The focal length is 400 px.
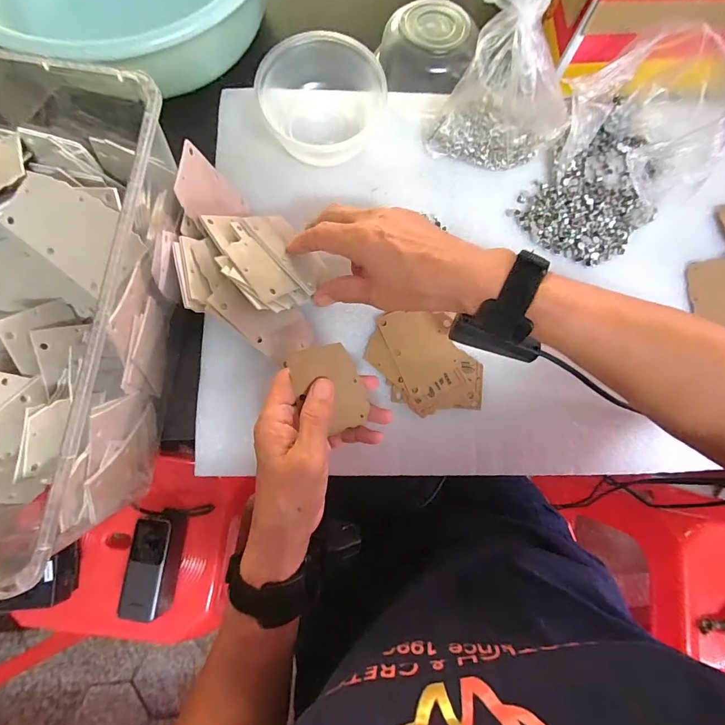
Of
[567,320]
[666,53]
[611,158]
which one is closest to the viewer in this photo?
[567,320]

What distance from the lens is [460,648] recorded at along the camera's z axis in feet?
0.808

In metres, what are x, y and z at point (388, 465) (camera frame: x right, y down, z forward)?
(0.022, 0.091, 0.342)

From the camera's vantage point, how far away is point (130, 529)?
561 millimetres

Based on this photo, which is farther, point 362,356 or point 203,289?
point 362,356

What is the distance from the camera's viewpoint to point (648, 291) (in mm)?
371

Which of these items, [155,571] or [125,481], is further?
[155,571]

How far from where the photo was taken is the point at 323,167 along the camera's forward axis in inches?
15.37

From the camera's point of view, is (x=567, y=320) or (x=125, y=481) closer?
(x=567, y=320)

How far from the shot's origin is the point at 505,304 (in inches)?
10.12

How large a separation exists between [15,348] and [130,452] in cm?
10.8

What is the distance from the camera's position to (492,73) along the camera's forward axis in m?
0.342

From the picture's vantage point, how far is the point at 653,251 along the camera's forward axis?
1.239ft

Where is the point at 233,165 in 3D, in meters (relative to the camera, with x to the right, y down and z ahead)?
(-0.123, -0.187, 0.385)

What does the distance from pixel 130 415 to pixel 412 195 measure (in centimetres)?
30.9

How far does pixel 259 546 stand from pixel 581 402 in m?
0.293

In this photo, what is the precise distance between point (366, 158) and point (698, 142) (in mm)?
278

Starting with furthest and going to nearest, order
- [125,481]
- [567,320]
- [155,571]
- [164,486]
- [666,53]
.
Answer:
1. [164,486]
2. [155,571]
3. [666,53]
4. [125,481]
5. [567,320]

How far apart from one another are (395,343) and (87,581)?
1.940ft

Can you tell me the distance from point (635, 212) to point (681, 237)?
5.4 cm

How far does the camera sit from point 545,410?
1.147 ft

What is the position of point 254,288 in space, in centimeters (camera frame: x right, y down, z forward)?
(-8.1, -5.5, 30.1)

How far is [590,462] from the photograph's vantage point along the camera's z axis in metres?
0.347
